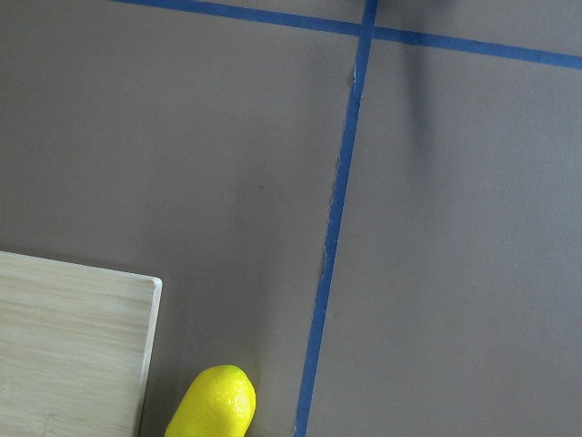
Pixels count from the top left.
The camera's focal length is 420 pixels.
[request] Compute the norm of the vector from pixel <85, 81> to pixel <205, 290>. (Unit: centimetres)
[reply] 20.4 centimetres
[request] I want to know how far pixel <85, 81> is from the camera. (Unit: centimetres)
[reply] 35.5 centimetres
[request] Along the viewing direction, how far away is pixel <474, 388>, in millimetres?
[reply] 334 millimetres
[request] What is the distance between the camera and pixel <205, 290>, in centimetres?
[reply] 34.4 centimetres
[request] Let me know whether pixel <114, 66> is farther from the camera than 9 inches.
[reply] Yep
